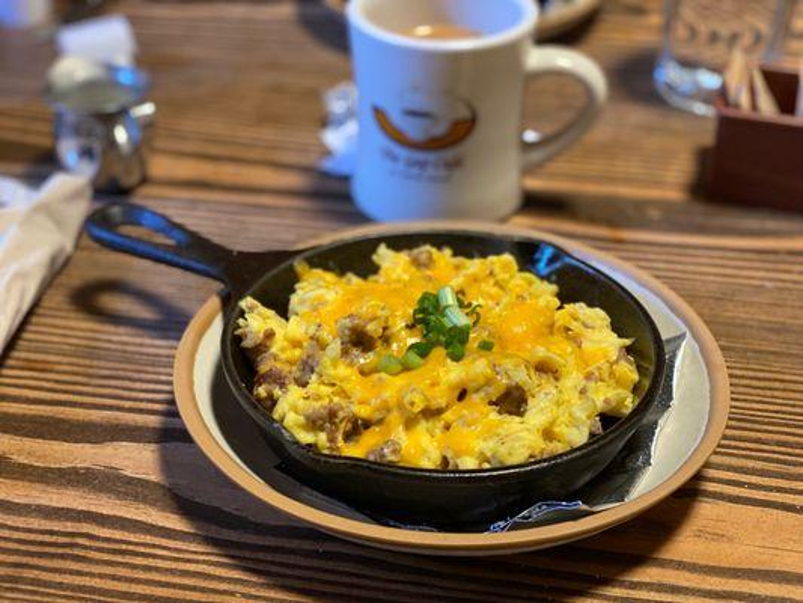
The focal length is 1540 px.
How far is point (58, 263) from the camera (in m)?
0.745
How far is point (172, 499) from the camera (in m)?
0.618
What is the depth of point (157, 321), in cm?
71.6
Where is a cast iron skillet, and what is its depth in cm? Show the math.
Location: (393, 480)
Edges: (86, 226), (624, 443)
Size in pixels = sqrt((624 - 86)^2 + (443 - 226)^2) = 580 px
True size ≈ 22.4 cm
Depth = focal length * true size / size in pixels = 1540 * 22.4 / 580 = 59.5 cm
